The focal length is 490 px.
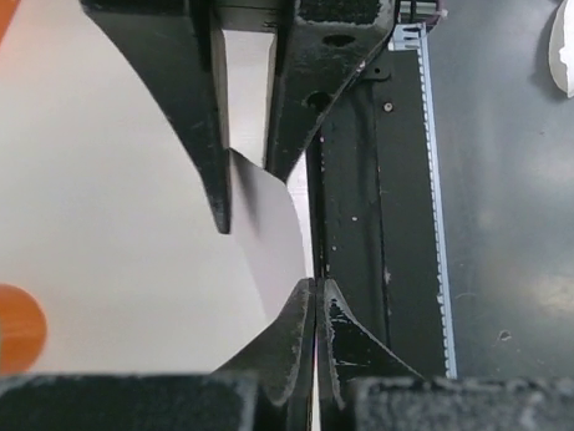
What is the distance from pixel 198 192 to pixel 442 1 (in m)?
0.356

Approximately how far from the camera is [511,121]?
1.771 ft

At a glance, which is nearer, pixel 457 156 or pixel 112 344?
pixel 112 344

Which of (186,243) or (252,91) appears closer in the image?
(186,243)

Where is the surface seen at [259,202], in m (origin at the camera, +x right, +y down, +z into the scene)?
(-0.010, -0.005, 0.184)

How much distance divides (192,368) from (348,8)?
417mm

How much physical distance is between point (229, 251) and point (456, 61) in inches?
13.09

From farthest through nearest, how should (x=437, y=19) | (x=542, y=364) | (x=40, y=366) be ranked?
(x=437, y=19), (x=542, y=364), (x=40, y=366)

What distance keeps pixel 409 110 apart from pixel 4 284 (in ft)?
1.435

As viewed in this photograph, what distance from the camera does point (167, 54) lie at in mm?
127

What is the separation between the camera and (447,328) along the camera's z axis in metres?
0.490

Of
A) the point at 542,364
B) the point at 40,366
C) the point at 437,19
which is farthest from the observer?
the point at 437,19

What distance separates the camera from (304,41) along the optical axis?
120 millimetres

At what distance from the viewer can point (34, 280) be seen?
468 millimetres

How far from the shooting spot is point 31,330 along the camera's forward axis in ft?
1.443

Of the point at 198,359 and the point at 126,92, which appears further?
the point at 126,92

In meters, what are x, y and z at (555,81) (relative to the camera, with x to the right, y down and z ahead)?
(0.315, -0.157, 0.550)

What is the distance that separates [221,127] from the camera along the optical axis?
0.533 ft

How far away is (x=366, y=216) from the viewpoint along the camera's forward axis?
504mm

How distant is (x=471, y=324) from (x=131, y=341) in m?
0.341

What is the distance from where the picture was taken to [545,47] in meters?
0.562

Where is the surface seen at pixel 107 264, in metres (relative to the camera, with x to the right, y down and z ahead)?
(-0.171, 0.047, 0.476)

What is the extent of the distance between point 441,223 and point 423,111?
0.125 m
